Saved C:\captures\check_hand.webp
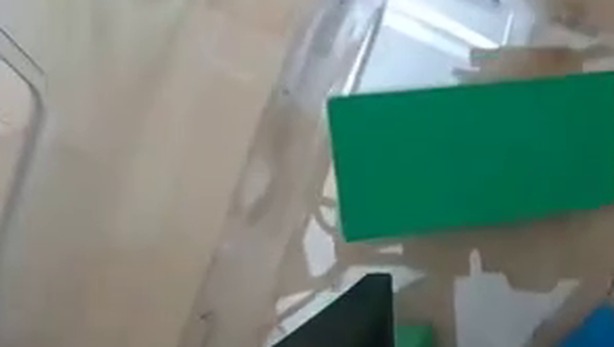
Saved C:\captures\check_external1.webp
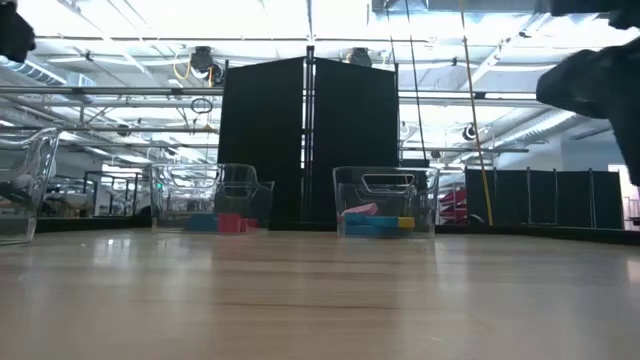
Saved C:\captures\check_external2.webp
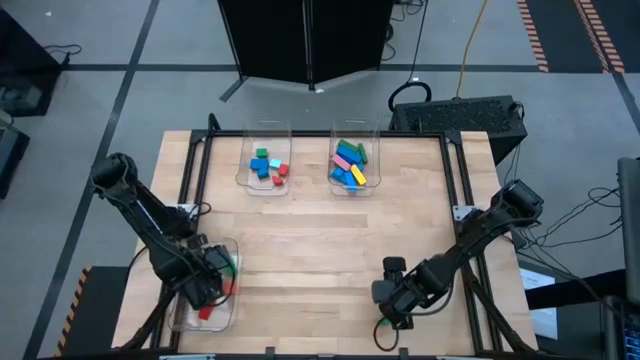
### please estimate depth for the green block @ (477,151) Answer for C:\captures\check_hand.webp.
5.5 in

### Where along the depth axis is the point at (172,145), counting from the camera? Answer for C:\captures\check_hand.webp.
7.3 in

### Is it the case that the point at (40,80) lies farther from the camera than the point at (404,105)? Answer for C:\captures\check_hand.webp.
Yes

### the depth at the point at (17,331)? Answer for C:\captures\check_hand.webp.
8.1 in

